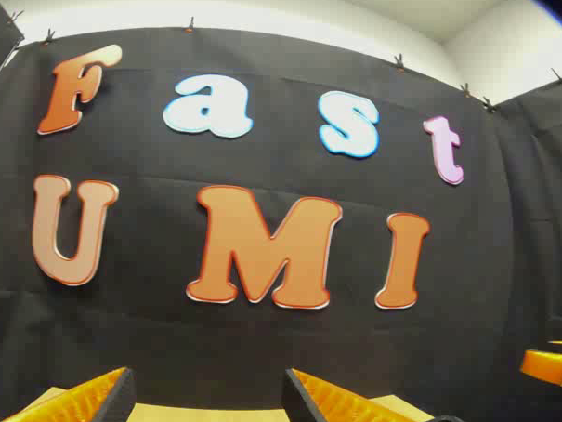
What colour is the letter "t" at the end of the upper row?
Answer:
The letter "t" is pinkish purple.
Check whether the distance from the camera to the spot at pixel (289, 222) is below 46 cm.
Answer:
nope
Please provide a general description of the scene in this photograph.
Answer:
A dark cloth backdrop hangs in front of a pale wall, held along its top edge by several clips. Large decorative letters on the cloth spell "Fast UMI" across two rows. At the bottom of the view, two orange and black gripper fingers are visible above a yellowish surface.
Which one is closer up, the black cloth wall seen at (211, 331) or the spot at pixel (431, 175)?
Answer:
black cloth wall seen at (211, 331)
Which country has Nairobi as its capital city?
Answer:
Nairobi is the capital city of Kenya.
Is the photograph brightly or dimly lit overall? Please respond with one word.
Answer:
Brightly
